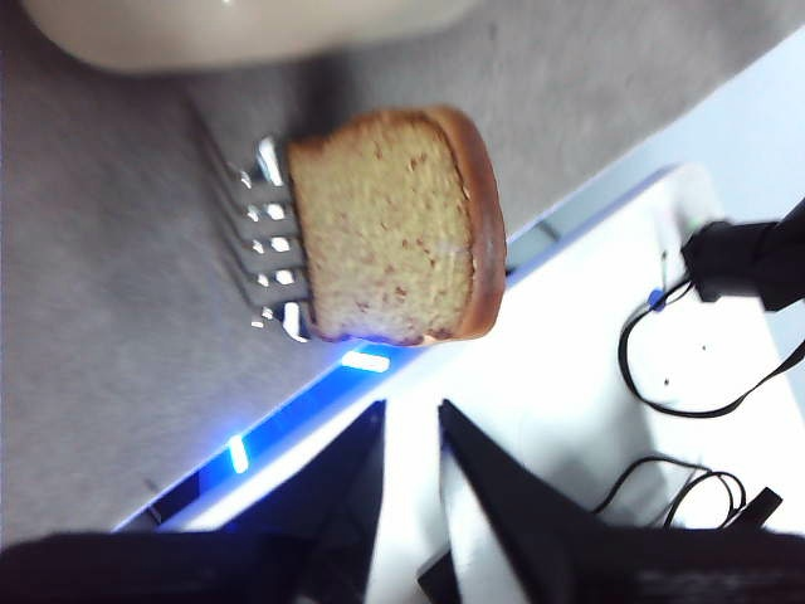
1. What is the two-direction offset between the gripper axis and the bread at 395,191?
Left 0.7 cm and up 2.9 cm.
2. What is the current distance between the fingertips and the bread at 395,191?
14.1 cm.
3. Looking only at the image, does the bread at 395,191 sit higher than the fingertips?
Yes.
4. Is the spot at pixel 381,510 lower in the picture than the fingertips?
Yes.
